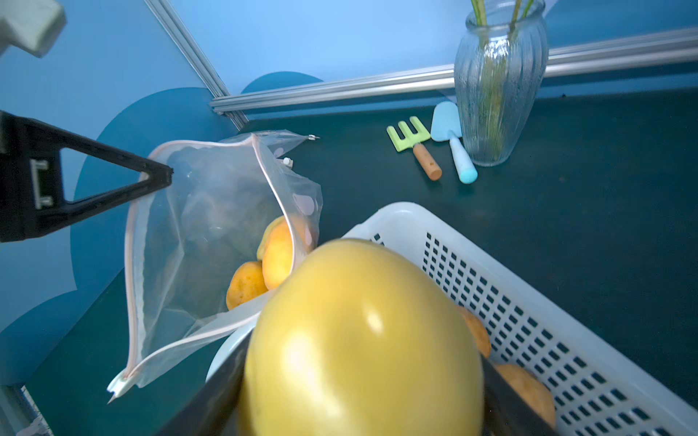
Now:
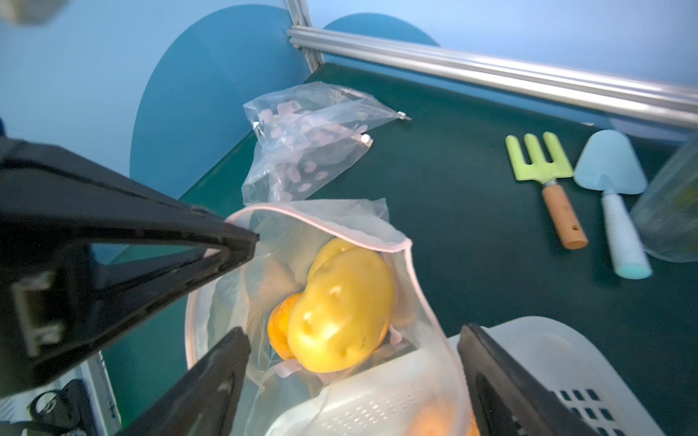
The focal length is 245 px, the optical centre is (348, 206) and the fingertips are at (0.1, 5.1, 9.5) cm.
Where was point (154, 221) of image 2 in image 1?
[101, 149]
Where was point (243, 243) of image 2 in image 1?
[161, 169]
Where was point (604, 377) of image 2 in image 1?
[432, 223]
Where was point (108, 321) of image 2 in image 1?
[77, 210]
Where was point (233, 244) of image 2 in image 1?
[154, 168]
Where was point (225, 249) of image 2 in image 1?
[149, 172]
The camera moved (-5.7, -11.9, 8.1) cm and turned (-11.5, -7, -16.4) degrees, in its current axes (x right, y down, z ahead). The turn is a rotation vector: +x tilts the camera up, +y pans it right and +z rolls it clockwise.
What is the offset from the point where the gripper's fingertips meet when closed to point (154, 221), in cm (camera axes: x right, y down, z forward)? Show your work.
In image 1: (101, 149)
Lens distortion: small
Without the rotation = (101, 149) rotated by (11.5, 7, 16.4) degrees = (167, 39)
Parallax in y = 39 - 221 = -182 px
Pixels from centre = 39 - 206 = -167 px
Depth = (focal length * move down - pixels from centre * move ahead) / parallax = (245 * (-11.9) - (-167) * 8.1) / (-182) = (-2915.5 - (-1352.7)) / (-182) = -1562.8 / (-182) = 8.6 cm
Right of the camera = (x - centre x) * depth / focal length = (154 - 348) * 8.6 / 245 = -6.8 cm
Down from the camera = (y - centre y) * depth / focal length = (221 - 206) * 8.6 / 245 = 0.5 cm
From the fingertips = (right, down, depth) - fingertips = (-6.8, 0.5, 8.6) - (0.1, 5.1, 9.5) = (-6.9, -4.6, -0.9) cm
Between the fingers? no
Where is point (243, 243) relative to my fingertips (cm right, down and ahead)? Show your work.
In image 1: (161, 169)
Lens distortion: small
Without the rotation = (161, 169) rotated by (11.5, 7, 16.4) degrees = (217, 74)
Parallax in y = 74 - 243 = -169 px
Pixels from centre = 74 - 206 = -132 px
Depth = (focal length * move down - pixels from centre * move ahead) / parallax = (245 * (-11.9) - (-132) * 8.1) / (-169) = (-2915.5 - (-1069.2)) / (-169) = -1846.3 / (-169) = 10.9 cm
Right of the camera = (x - centre x) * depth / focal length = (243 - 348) * 10.9 / 245 = -4.7 cm
Down from the camera = (y - centre y) * depth / focal length = (243 - 206) * 10.9 / 245 = 1.6 cm
From the fingertips = (right, down, depth) - fingertips = (-4.7, 1.6, 10.9) - (0.1, 5.1, 9.5) = (-4.8, -3.5, 1.4) cm
Between the fingers? no
